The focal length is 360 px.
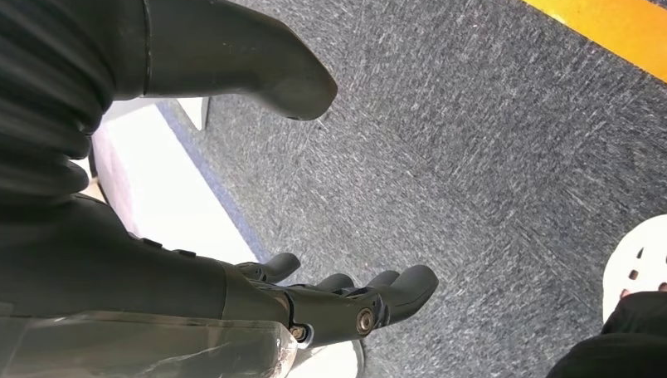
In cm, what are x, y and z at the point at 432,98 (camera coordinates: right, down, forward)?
(17.8, -16.3, 64.2)

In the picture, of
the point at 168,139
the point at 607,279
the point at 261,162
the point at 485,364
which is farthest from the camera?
the point at 168,139

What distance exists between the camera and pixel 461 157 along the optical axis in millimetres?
629

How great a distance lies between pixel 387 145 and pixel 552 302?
0.41 metres

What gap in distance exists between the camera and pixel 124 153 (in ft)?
7.55

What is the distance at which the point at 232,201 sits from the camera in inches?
52.32

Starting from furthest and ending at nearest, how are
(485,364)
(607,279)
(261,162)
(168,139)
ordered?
(168,139), (261,162), (485,364), (607,279)

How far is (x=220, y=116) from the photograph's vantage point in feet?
4.05

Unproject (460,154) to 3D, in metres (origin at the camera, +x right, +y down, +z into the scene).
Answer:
(0.224, -0.060, 0.628)

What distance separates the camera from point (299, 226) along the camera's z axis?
1048mm

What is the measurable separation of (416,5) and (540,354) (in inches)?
25.31

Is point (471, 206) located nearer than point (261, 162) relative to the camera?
Yes

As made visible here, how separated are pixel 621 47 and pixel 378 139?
41.6 cm

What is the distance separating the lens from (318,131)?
34.94 inches

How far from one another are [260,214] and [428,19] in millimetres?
810

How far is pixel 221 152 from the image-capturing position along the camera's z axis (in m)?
1.30

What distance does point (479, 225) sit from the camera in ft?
2.08

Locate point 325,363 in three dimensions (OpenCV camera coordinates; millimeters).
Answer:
(-22, 490, 996)

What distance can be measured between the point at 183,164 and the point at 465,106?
1.33 m

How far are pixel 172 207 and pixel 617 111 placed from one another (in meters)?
1.85

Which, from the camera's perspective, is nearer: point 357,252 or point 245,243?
point 357,252

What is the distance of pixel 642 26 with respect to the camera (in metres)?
0.42

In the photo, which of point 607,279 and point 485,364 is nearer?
point 607,279
